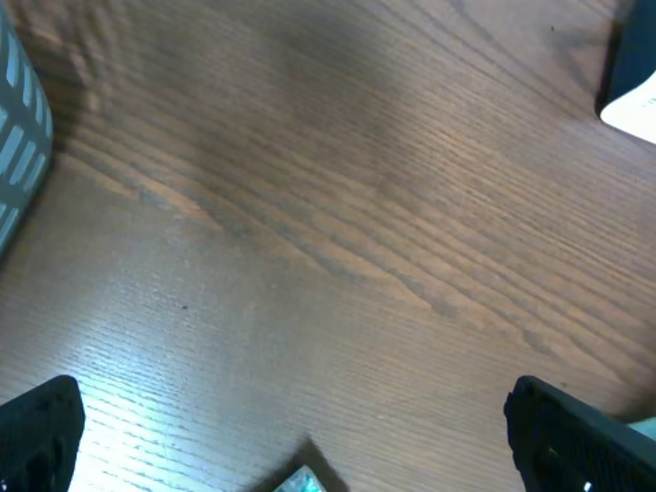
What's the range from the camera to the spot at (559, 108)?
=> 38.1 centimetres.
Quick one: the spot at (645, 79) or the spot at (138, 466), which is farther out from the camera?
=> The spot at (645, 79).
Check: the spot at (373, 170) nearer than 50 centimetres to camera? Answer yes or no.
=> Yes.
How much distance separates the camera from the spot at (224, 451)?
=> 28.5 centimetres.
